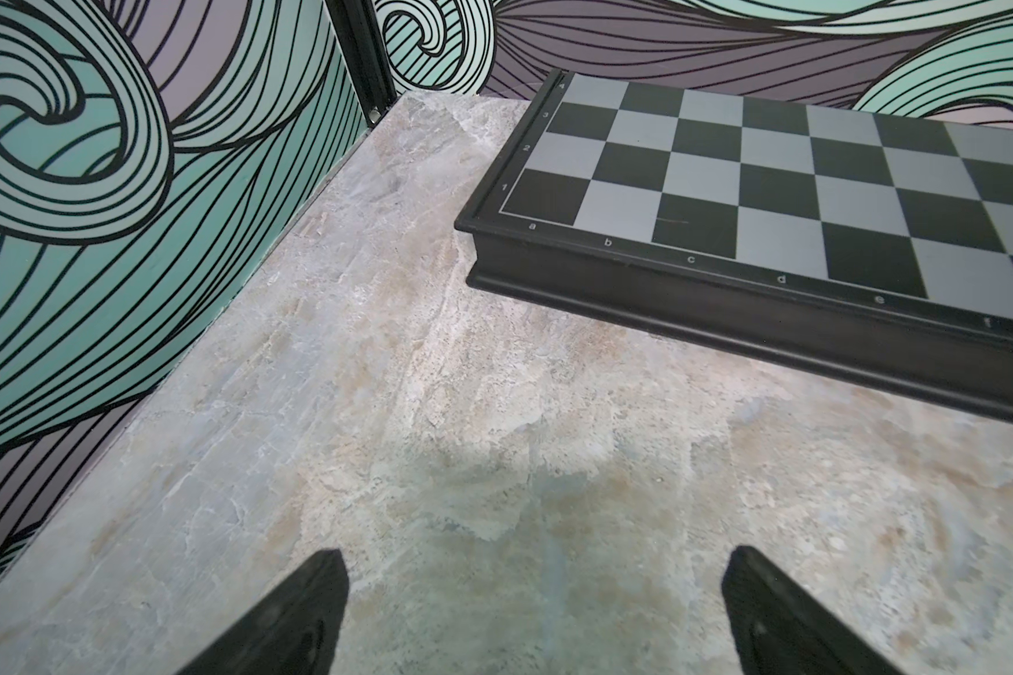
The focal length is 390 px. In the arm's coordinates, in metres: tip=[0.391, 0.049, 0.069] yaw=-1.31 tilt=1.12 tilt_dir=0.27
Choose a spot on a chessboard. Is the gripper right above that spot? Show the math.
Chessboard: pixel (824, 200)
Where the gripper would land: (538, 597)
Offset right in the image ≈ 0.158 m
Offset up in the image ≈ 0.166 m
Image right, in the arm's axes = (cos(yaw), sin(yaw)) = (cos(-1.31), sin(-1.31)) = (0.258, -0.966)
Image up, in the arm's axes = (-sin(yaw), cos(yaw)) = (0.966, 0.258)
Move = offset right × image right + offset up × image up = 0.158 × (0.258, -0.966) + 0.166 × (0.966, 0.258) = (0.201, -0.110) m
New position = tip + move = (0.391, 0.049) + (0.201, -0.110) = (0.592, -0.061) m
Distance to move = √(0.201² + (-0.110)²) = 0.229 m
Lined up (within 0.02 m)? 0.229 ≥ 0.02, so no
